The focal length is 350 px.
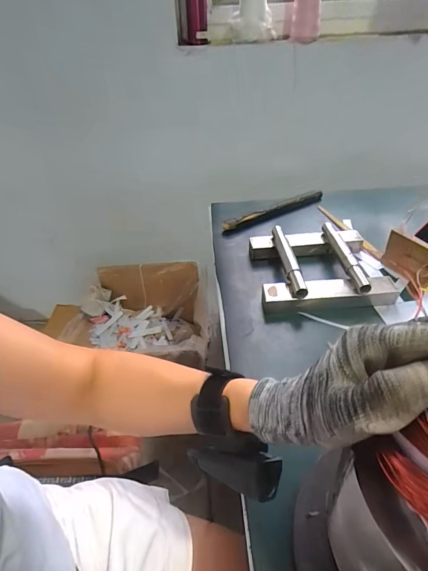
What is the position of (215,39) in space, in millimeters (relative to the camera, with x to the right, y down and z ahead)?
(4, -652, 916)

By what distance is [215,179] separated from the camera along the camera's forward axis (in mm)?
1573

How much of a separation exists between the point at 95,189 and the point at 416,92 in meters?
1.383

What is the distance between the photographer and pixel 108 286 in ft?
3.627

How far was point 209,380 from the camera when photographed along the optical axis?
274mm

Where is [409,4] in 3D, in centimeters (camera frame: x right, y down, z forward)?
(54.2, -78.0, 96.2)

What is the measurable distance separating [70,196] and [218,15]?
1117 millimetres

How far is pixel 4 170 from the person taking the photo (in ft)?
5.201

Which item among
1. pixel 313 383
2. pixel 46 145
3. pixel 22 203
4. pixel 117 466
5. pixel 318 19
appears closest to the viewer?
pixel 313 383

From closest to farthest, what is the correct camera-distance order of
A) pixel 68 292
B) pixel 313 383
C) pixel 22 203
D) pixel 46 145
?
pixel 313 383, pixel 68 292, pixel 46 145, pixel 22 203

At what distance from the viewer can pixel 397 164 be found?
5.074 ft

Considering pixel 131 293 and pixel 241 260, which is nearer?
pixel 241 260

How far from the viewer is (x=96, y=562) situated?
0.406 m

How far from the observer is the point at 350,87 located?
1217mm

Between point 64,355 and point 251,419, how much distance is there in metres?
0.182

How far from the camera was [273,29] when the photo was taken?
93.2cm

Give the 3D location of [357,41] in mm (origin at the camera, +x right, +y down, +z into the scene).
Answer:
(421, -714, 1015)

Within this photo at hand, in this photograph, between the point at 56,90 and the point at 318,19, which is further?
the point at 56,90

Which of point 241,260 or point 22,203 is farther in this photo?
point 22,203

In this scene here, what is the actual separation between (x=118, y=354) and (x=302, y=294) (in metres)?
0.271

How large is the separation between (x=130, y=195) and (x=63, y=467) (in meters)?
1.302

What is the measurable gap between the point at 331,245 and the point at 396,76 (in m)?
1.014

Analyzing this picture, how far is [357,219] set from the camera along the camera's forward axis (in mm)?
819
